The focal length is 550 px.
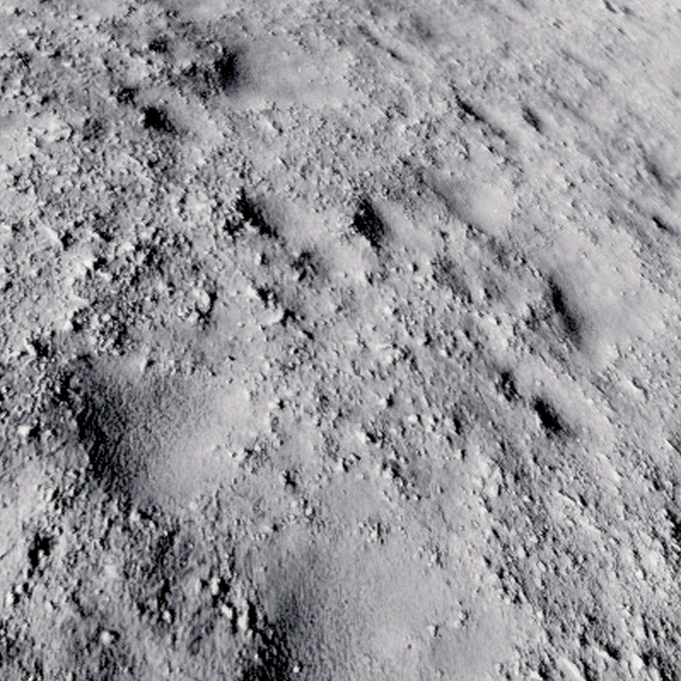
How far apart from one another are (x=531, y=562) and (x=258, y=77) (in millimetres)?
5430

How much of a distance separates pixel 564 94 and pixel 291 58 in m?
4.55

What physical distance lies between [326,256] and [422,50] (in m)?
5.23

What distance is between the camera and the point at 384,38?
8.06 m

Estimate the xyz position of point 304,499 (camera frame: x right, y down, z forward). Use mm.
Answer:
(-194, 899, 3005)

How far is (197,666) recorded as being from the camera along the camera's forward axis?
7.60 feet

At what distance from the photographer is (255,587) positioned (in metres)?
2.61

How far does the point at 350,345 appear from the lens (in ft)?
12.8

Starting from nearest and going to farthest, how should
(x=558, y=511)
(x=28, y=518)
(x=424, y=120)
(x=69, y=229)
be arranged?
(x=28, y=518) < (x=558, y=511) < (x=69, y=229) < (x=424, y=120)

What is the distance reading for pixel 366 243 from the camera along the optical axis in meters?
4.77

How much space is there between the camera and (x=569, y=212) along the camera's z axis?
6.25m

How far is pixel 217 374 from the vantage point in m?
3.39

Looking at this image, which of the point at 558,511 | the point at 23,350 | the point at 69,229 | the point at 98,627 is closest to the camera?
the point at 98,627

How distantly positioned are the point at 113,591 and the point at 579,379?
3.69 meters

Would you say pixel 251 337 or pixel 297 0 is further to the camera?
pixel 297 0

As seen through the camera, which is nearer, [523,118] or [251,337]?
[251,337]

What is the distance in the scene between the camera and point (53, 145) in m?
4.32

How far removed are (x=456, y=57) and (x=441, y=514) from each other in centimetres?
744

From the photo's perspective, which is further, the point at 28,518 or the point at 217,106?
the point at 217,106

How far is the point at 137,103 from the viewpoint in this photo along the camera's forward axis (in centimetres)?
505

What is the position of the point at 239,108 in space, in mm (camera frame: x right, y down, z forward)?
(-954, -2212, 5554)

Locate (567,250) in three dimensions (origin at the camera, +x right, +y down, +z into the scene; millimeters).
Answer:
(2386, -923, 5705)

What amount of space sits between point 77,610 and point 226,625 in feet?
2.11
